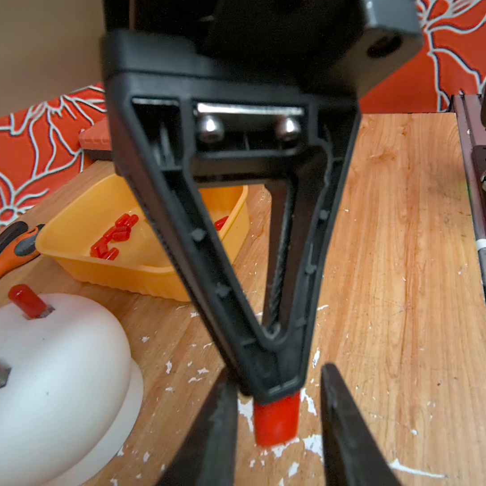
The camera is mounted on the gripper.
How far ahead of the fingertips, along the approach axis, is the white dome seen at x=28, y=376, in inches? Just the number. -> 2.2
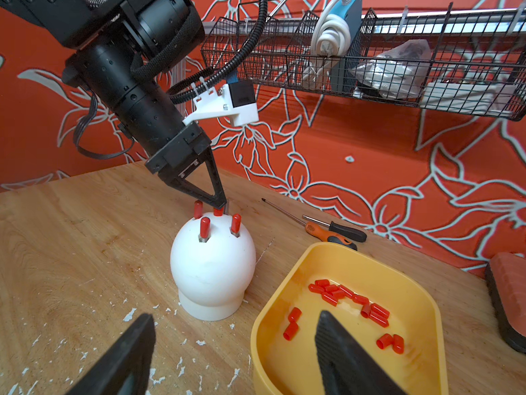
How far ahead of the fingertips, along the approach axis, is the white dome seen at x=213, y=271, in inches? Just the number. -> 5.6
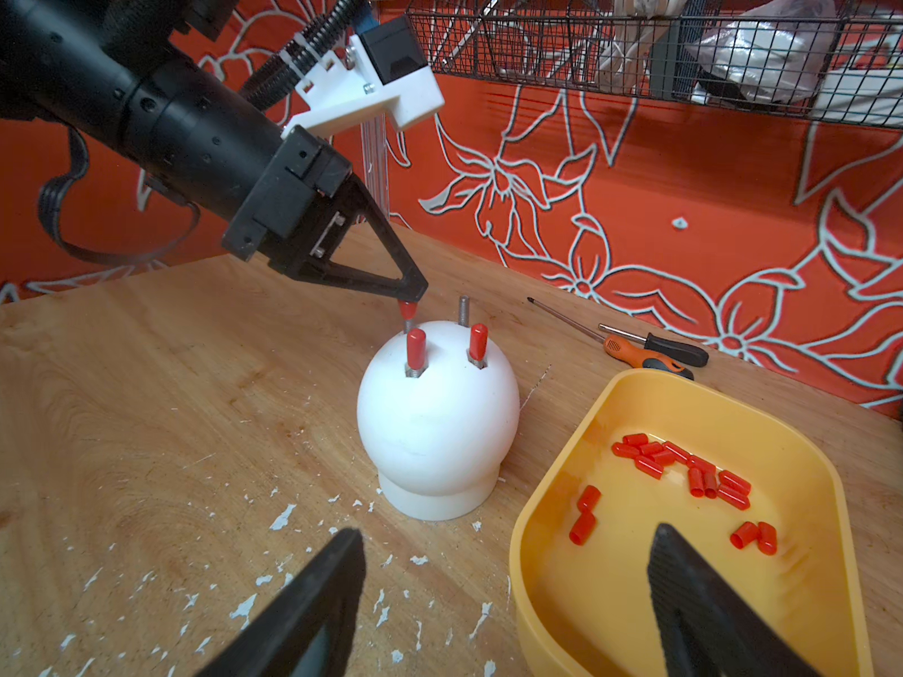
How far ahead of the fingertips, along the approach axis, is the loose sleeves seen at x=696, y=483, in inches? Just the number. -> 6.7
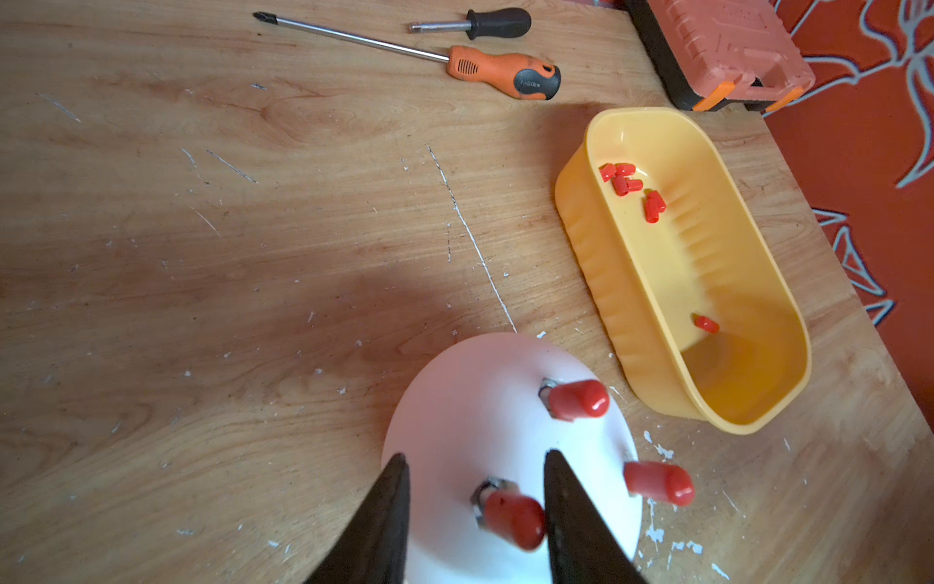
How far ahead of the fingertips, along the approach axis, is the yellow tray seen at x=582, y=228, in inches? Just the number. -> 7.8
